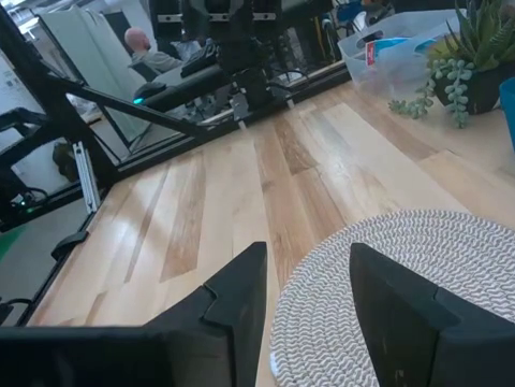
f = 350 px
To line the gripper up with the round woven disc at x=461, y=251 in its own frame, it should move 12 centimetres right and 7 centimetres down.
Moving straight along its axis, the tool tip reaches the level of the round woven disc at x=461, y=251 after 13 centimetres.
